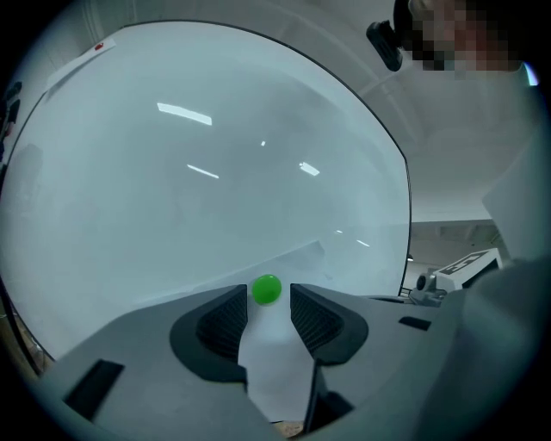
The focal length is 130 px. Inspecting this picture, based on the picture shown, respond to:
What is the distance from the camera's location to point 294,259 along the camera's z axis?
14.1 cm

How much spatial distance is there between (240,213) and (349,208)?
0.156 m

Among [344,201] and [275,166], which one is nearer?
[275,166]

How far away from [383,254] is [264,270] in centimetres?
25.6

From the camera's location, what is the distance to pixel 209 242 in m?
0.109

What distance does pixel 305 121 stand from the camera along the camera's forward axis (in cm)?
15.9

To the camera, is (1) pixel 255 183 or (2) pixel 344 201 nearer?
(1) pixel 255 183

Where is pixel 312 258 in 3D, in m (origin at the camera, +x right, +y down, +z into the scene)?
(0.044, 0.047, 0.150)

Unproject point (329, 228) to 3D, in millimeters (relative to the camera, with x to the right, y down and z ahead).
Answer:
(70, 11, 162)

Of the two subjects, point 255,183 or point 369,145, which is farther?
point 369,145

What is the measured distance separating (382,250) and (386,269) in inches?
2.10

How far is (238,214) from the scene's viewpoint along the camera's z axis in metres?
0.120

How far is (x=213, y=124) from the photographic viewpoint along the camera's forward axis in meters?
0.113

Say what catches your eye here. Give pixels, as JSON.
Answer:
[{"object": "round green magnet", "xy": [267, 289]}]

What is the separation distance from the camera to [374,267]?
20.5 centimetres

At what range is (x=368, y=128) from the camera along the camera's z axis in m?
0.239

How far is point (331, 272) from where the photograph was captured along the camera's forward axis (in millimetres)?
161

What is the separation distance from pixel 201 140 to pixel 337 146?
0.628ft
